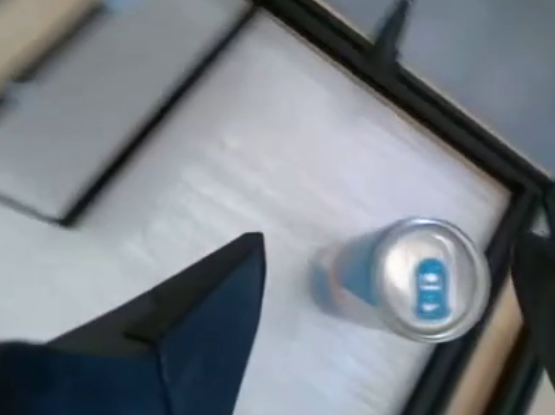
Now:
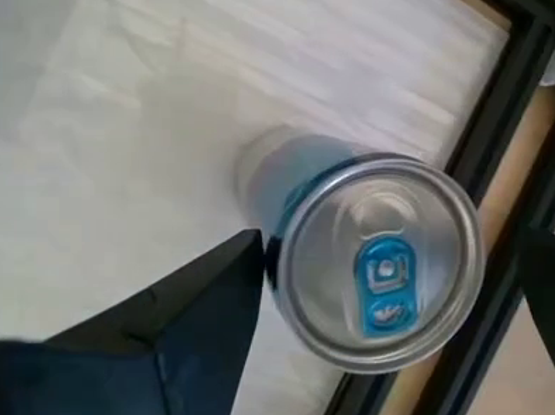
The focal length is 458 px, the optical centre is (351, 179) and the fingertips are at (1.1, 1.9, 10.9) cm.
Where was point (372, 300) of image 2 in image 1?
[421, 297]
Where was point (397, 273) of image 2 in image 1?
[436, 283]
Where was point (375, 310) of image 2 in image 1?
[423, 304]
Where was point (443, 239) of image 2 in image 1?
[463, 273]
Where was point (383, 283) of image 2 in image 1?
[428, 287]
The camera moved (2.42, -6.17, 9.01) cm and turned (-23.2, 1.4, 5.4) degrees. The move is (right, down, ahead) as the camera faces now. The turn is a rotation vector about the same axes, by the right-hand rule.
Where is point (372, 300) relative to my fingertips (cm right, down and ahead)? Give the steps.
Same point in image 1: (421, 297)
Lens distortion: small
Corrected for the turn = (421, 297) rotated by (23.2, -1.4, -5.4) degrees = (410, 102)
Disparity in y = 102 - 300 = -198 px
Pixels from centre = 102 - 179 = -77 px
Depth = (focal length * move down - pixels from centre * move ahead) / disparity = (458 * (-6.17) - (-77) * 9.01) / (-198) = (-2825.86 - (-693.77)) / (-198) = -2132.09 / (-198) = 10.8 cm
Right of the camera = (x - centre x) * depth / focal length = (372 - 351) * 10.8 / 458 = 0.5 cm
Down from the camera = (y - centre y) * depth / focal length = (300 - 179) * 10.8 / 458 = 2.9 cm
Offset = (right, down, depth) - fingertips = (0.5, 2.9, 10.8) - (1.1, 1.9, 10.9) = (-0.6, 1.0, -0.1) cm
Would closing now pinch that exact spot? yes
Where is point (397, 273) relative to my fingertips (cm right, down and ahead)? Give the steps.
Same point in image 1: (436, 283)
Lens distortion: small
Corrected for the turn = (436, 283) rotated by (23.2, -1.4, -5.4) degrees = (424, 87)
Disparity in y = 87 - 273 = -186 px
Pixels from centre = 87 - 179 = -92 px
Depth = (focal length * move down - pixels from centre * move ahead) / disparity = (458 * (-6.17) - (-92) * 9.01) / (-186) = (-2825.86 - (-828.92)) / (-186) = -1996.94 / (-186) = 10.7 cm
Right of the camera = (x - centre x) * depth / focal length = (397 - 351) * 10.7 / 458 = 1.1 cm
Down from the camera = (y - centre y) * depth / focal length = (273 - 179) * 10.7 / 458 = 2.2 cm
Offset = (right, down, depth) - fingertips = (1.1, 2.2, 10.7) - (1.1, 1.9, 10.9) = (0.0, 0.3, -0.2) cm
Would closing now pinch that exact spot? yes
